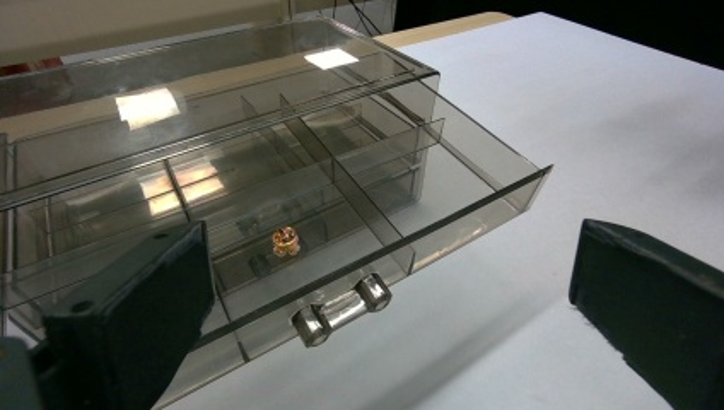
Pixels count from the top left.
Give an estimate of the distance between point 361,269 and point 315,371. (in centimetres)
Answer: Around 9.5 cm.
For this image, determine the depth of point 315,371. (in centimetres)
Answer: Around 19.6 cm.
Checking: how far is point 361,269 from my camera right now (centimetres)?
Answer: Around 13.1 cm.
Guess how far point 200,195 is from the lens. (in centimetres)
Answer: Around 17.5 cm.
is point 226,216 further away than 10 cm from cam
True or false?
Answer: True.
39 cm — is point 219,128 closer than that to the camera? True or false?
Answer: True.
